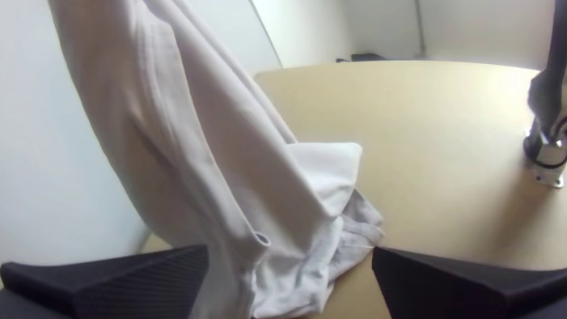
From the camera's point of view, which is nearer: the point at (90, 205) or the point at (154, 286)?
the point at (154, 286)
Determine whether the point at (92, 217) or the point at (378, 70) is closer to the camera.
the point at (92, 217)
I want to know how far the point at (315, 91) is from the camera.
~62.1 cm
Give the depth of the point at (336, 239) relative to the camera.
~32.3 cm
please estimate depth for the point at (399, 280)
~8.3 cm
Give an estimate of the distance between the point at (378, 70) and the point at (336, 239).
~43.4 cm
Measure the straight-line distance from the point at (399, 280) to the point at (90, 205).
~61.1 cm
